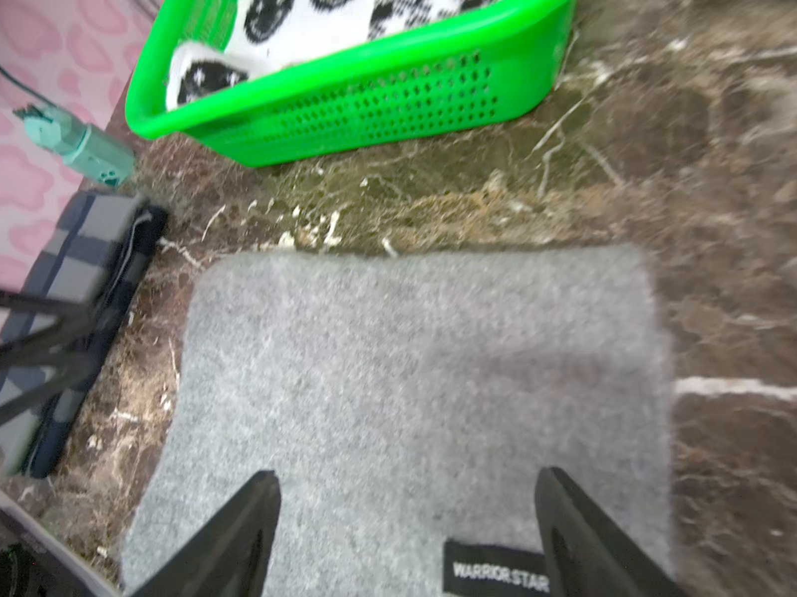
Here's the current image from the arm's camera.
Query: left or right for the green basket at (468, 71)
1: right
2: left
Result: 1: right
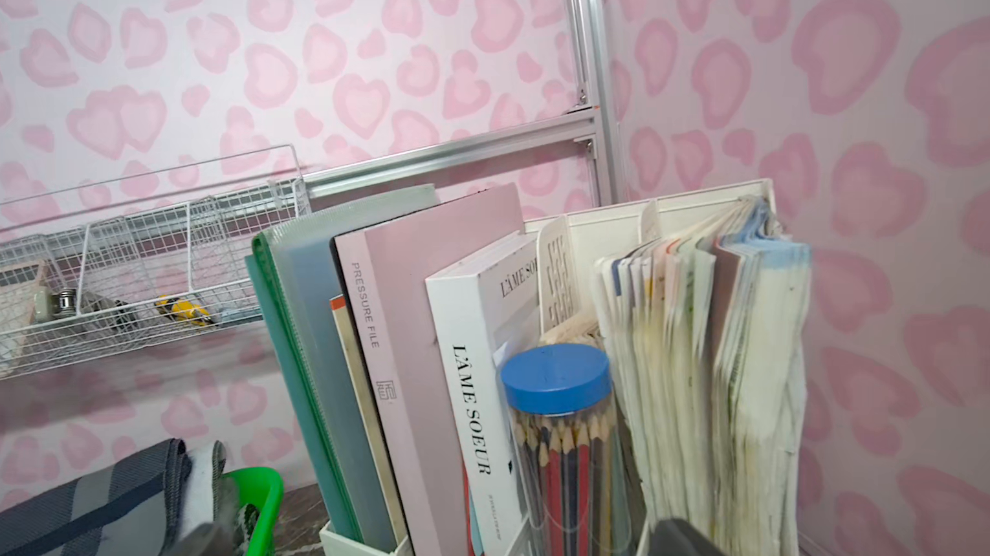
Query: left or right for the green basket at (260, 485)
1: left
2: right
Result: 1: left
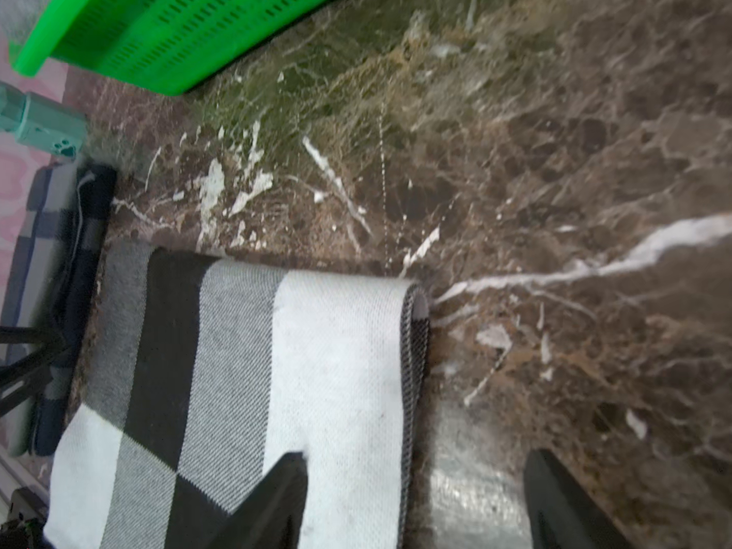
Query: left or right for the green basket at (151, 25)
1: left
2: right
Result: 1: left
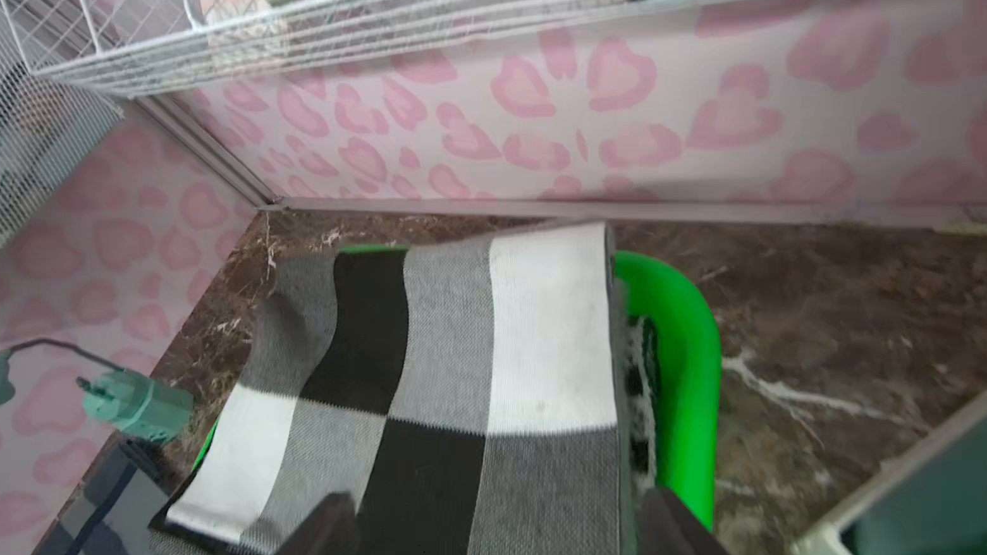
Query: left or right for the green basket at (662, 295)
1: left
2: right
Result: 2: right
